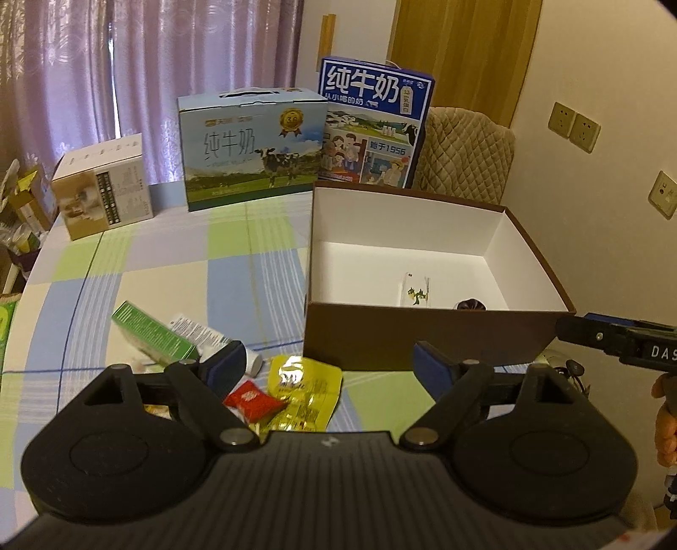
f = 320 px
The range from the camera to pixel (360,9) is 640 mm.
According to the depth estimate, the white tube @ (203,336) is 367 mm from the camera.
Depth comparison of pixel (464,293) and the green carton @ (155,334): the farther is pixel (464,293).
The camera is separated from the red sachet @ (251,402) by 292 mm.
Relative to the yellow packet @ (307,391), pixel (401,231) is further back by 210 mm.
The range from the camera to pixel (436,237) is 535 mm.
